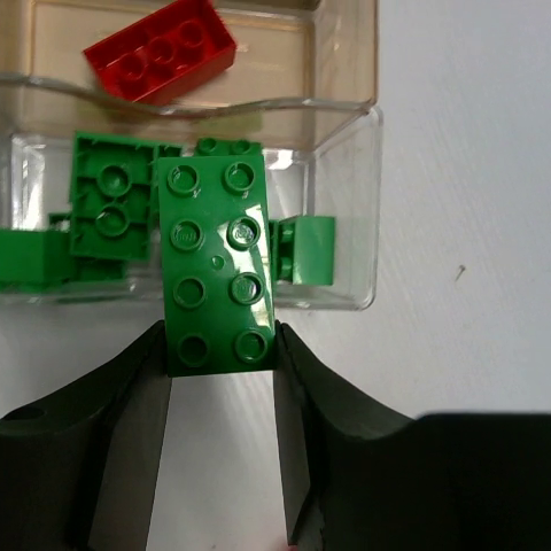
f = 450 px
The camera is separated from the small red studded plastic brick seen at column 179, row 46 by 20.7 cm.
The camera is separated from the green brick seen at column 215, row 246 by 12.9 cm.
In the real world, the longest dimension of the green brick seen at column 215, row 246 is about 6.2 cm.
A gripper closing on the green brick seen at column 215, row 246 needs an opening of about 3.0 cm.
